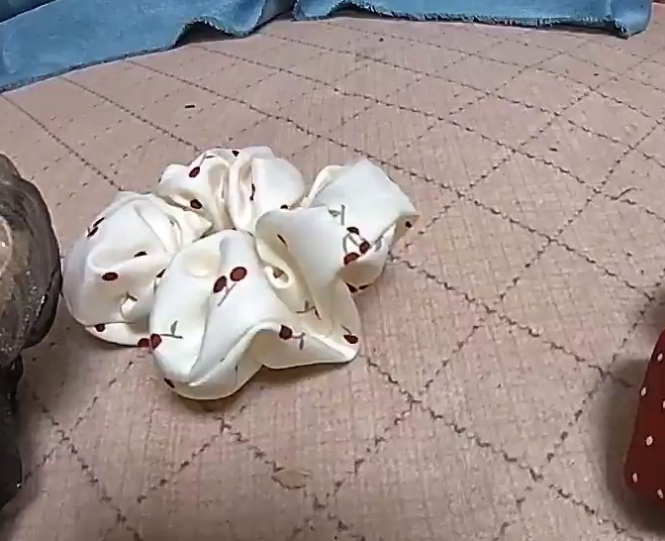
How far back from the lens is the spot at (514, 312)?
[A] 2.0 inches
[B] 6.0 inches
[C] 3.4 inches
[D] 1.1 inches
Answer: B
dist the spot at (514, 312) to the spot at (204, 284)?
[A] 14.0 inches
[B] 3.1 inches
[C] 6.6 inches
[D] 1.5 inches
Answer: B
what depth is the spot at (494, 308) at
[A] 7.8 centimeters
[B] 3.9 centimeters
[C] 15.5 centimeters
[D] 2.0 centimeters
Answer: C
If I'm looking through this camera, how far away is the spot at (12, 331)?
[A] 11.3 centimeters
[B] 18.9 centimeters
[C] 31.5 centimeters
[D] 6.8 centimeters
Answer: A
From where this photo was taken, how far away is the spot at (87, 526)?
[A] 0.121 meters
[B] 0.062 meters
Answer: A
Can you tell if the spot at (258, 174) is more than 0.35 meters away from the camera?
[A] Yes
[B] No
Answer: B
